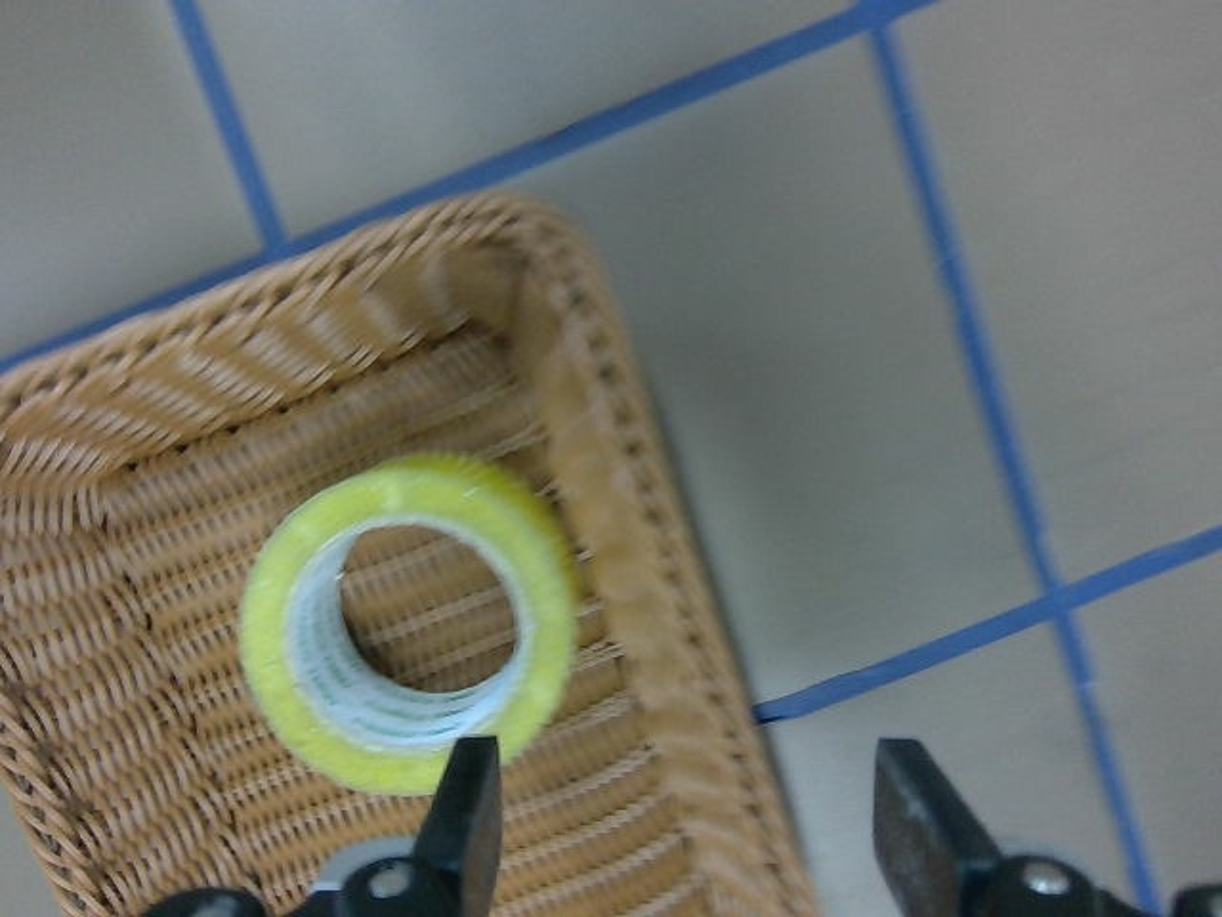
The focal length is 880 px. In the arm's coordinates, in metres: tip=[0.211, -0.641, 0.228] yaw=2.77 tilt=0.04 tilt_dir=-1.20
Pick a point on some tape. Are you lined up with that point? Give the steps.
Tape: at (375, 734)
Where the gripper would land: (664, 606)
Gap right in the picture ≈ -0.106 m
Gap up in the picture ≈ -0.054 m
Picture right, in the arm's axes = (cos(yaw), sin(yaw)) = (cos(2.77), sin(2.77)) = (-0.932, 0.363)
Picture up, in the arm's axes = (-sin(yaw), cos(yaw)) = (-0.363, -0.932)
Move = gap right × picture right + gap up × picture up = -0.106 × (-0.932, 0.363) + (-0.054) × (-0.363, -0.932) = (0.118, 0.012) m
New position = tip + move = (0.211, -0.641) + (0.118, 0.012) = (0.329, -0.629) m
Length of the move = √(0.118² + 0.012²) = 0.119 m
Lined up (within 0.02 m)? 0.119 ≥ 0.02, so no
